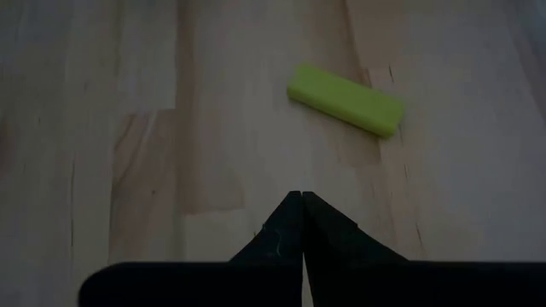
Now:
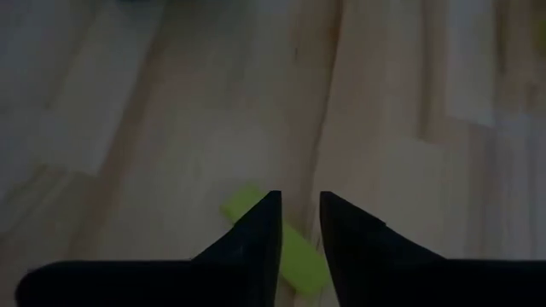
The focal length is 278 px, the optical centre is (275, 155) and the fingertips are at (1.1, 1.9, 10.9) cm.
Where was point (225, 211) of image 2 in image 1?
[292, 92]
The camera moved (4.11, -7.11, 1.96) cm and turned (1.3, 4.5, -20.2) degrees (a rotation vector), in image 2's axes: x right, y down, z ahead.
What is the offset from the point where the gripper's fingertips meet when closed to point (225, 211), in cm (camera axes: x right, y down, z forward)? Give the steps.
Match in image 1: (292, 92)
Lens distortion: small
With the camera's turn undone = (292, 92) rotated by (-1.3, -4.5, 20.2) degrees = (290, 105)
Shift in y = 105 - 211 = -106 px
Pixels from centre = 105 - 155 = -50 px
Depth = (focal length * move down - pixels from centre * move ahead) / shift = (278 * (-7.11) - (-50) * 1.96) / (-106) = (-1976.58 - (-98)) / (-106) = -1878.58 / (-106) = 17.7 cm
Right of the camera = (x - centre x) * depth / focal length = (225 - 275) * 17.7 / 278 = -3.2 cm
Down from the camera = (y - centre y) * depth / focal length = (211 - 155) * 17.7 / 278 = 3.6 cm
Offset = (right, down, depth) - fingertips = (-3.2, 3.6, 17.7) - (1.1, 1.9, 10.9) = (-4.3, 1.7, 6.8) cm
Between the fingers? no
